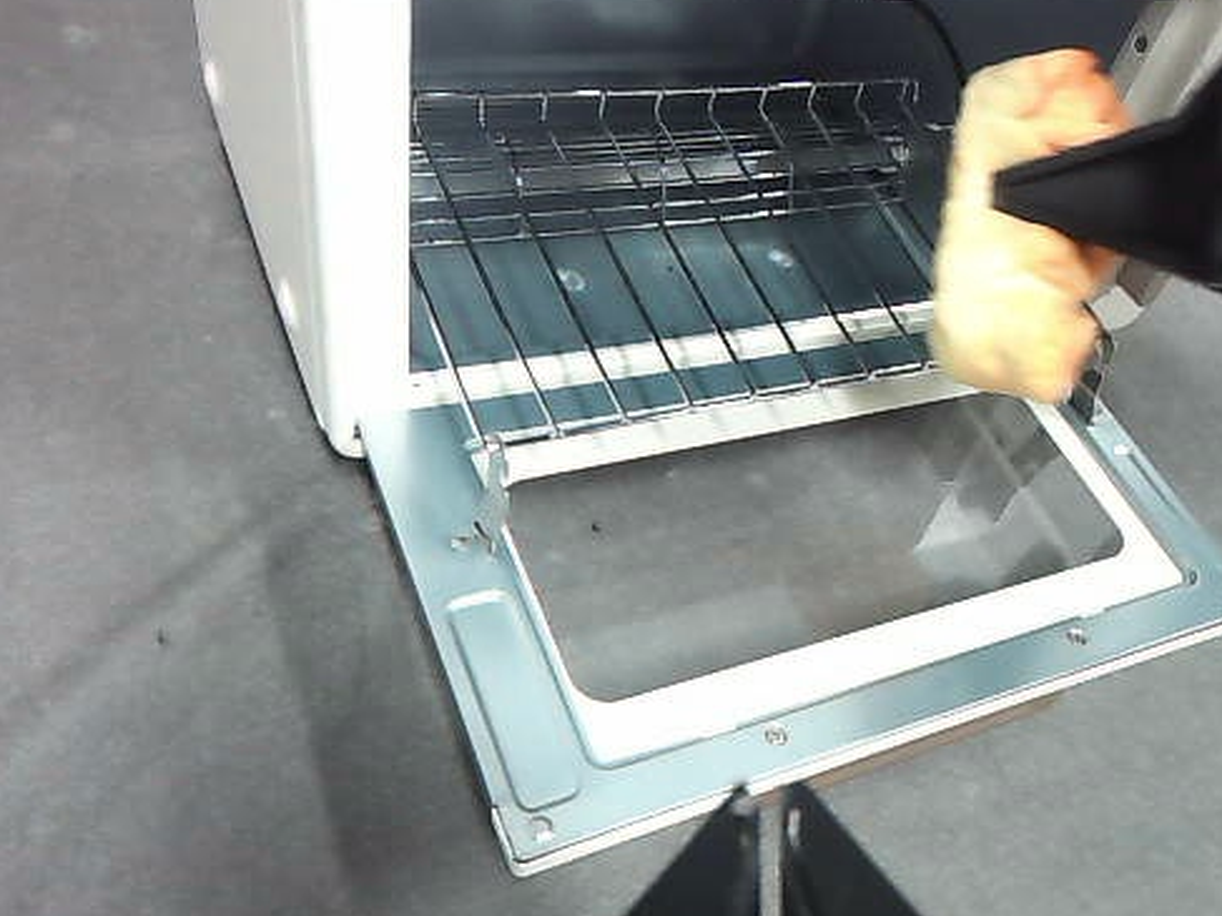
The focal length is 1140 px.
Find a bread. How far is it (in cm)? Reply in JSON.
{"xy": [1027, 222], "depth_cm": 36.7}
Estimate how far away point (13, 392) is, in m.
0.390
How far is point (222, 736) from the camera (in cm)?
33.9
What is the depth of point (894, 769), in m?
0.394
